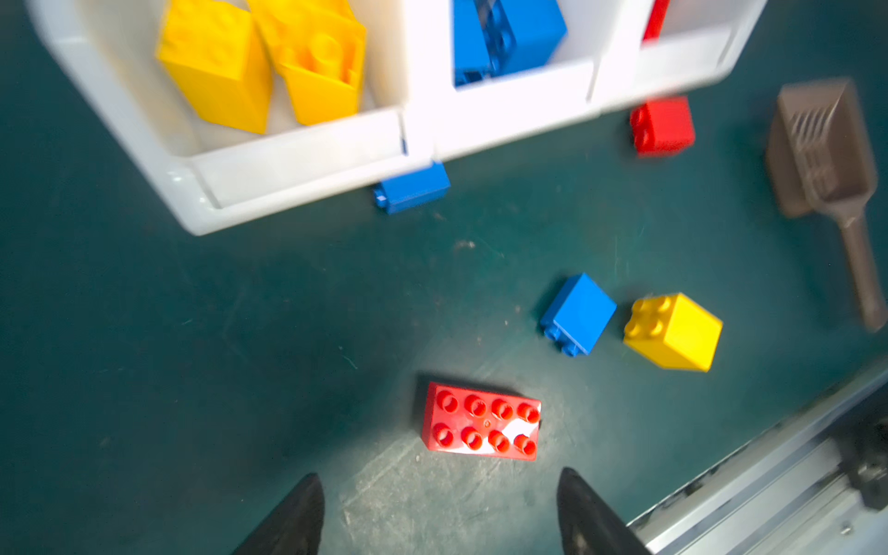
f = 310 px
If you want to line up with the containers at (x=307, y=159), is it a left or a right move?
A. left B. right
A
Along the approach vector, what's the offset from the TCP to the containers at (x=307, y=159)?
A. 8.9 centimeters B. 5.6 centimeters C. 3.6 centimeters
A
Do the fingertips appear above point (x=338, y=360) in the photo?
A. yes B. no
B
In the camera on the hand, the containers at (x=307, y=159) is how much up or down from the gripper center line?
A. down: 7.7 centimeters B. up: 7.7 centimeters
B
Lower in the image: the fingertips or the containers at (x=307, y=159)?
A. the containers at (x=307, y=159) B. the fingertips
B
